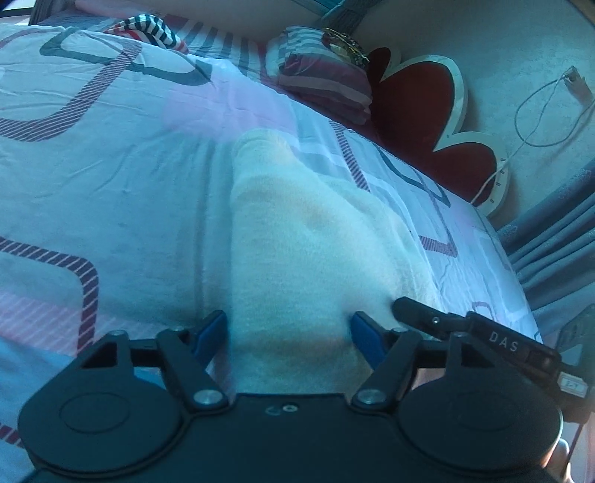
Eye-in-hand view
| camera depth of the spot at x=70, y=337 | 3.8 in |
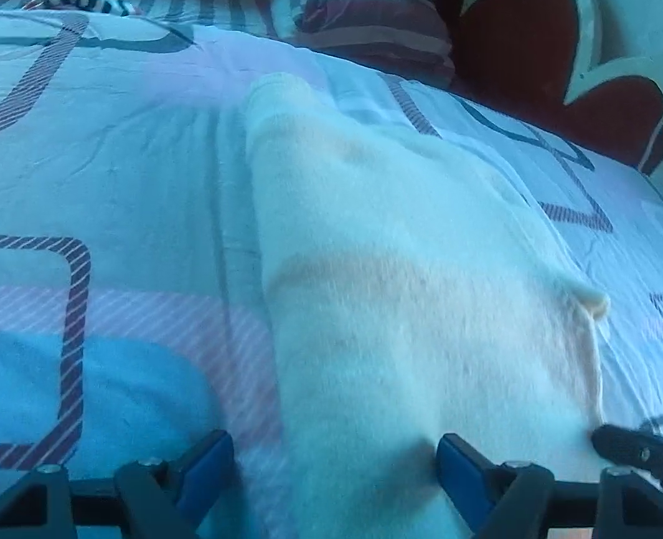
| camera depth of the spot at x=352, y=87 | 16.5 in |
